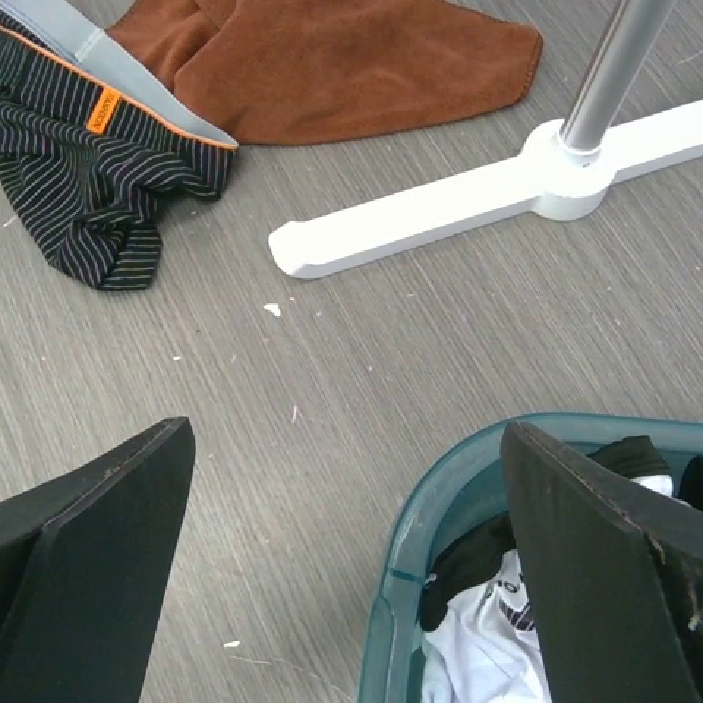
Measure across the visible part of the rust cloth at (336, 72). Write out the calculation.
True size ≈ 24.3 cm
Opposite edges: (153, 72), (533, 72)
Apparent size = 533 - 153 = 380 px
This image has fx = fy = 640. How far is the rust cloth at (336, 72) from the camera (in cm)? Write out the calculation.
Distance from the camera = focal length · true size / apparent size = 640 · 24.3 / 380 = 40.9 cm
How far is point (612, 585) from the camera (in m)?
0.087
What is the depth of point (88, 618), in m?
0.094
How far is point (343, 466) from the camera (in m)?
0.351
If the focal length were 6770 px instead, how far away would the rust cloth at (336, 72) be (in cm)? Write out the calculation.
Distance from the camera = focal length · true size / apparent size = 6770 · 24.3 / 380 = 432.9 cm
